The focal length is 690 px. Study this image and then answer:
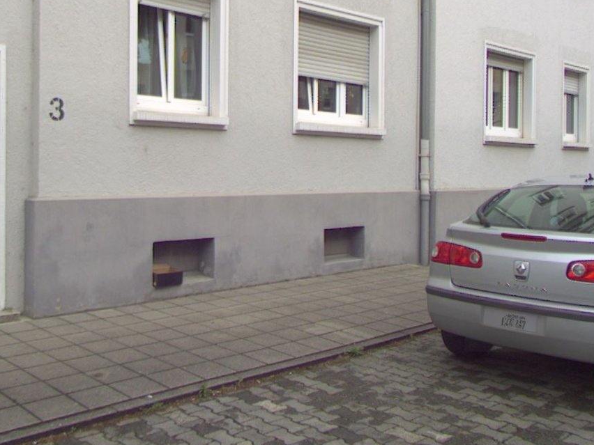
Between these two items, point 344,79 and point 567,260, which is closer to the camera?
point 567,260

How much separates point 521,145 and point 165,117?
7479 mm

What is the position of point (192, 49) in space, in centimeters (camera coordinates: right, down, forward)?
(-119, -190, 774)

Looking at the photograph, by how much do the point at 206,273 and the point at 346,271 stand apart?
2.17m

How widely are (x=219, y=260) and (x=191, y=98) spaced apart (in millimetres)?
1739

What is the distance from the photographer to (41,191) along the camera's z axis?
600 centimetres

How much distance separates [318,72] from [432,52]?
228cm

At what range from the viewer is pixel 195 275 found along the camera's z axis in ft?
24.6

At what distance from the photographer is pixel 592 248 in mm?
4549

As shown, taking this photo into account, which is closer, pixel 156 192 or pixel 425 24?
pixel 156 192

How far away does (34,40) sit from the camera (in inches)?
233

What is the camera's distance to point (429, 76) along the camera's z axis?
10242mm

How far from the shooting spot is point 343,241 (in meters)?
9.48

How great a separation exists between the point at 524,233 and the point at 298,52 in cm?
440

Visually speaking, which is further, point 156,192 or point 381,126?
point 381,126

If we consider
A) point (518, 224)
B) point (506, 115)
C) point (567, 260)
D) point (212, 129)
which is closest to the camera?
point (567, 260)

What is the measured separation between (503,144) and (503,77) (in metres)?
1.24

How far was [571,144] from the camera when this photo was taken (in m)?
13.8

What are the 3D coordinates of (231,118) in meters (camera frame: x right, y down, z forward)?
(-0.74, -1.11, 7.62)

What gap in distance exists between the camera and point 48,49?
5.92m

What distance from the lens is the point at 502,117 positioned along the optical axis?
12.3 metres

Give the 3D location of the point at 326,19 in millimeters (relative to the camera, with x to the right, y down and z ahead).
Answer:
(378, -2553, 8969)

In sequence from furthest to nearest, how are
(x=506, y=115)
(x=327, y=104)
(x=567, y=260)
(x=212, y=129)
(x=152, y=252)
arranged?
(x=506, y=115) → (x=327, y=104) → (x=212, y=129) → (x=152, y=252) → (x=567, y=260)
